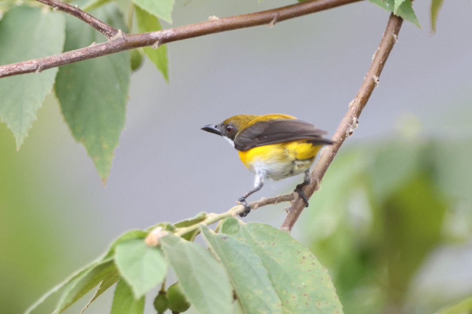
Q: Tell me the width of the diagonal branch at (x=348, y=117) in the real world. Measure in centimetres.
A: roughly 0.7cm
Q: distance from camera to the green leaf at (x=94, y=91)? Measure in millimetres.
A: roughly 486mm
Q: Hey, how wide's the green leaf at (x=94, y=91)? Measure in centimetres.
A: roughly 4.3cm
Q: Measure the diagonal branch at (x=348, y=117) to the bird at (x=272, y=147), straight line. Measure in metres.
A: roughly 0.108m
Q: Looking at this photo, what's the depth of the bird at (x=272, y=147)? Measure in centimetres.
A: roughly 56.7cm
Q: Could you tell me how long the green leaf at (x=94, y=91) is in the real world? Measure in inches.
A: roughly 4.0in
